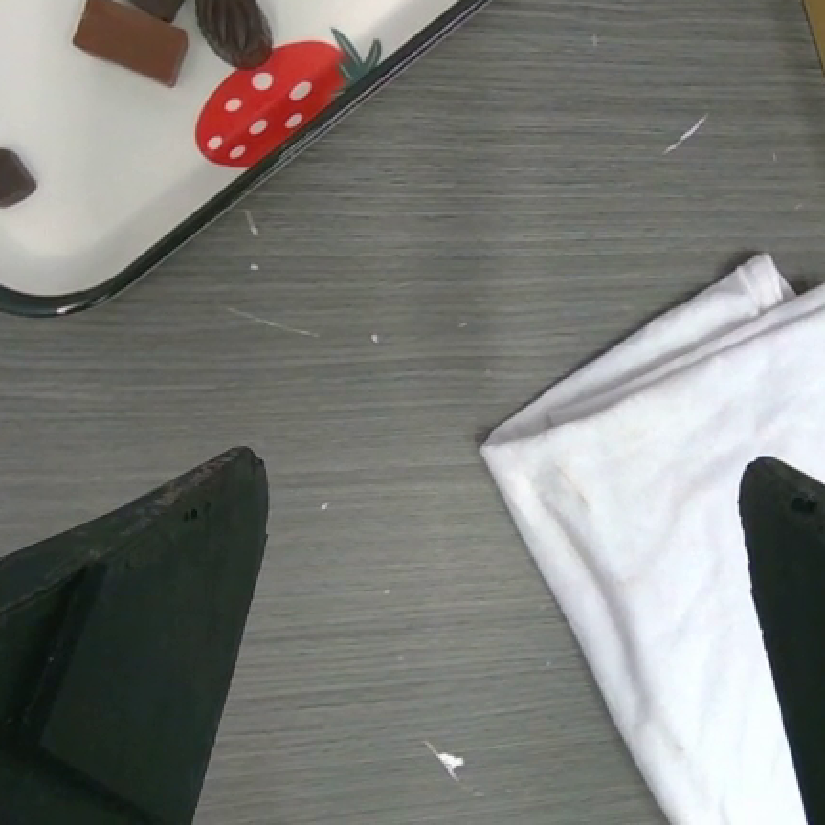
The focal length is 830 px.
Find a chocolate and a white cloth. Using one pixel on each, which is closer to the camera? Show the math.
Chocolate: pixel (123, 35), depth ≈ 30.1 cm
White cloth: pixel (766, 374), depth ≈ 35.1 cm
Depths: 30.1 < 35.1
Closer to the camera: chocolate
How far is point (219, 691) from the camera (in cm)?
12.5
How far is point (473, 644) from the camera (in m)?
0.36
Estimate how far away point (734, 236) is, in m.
0.37
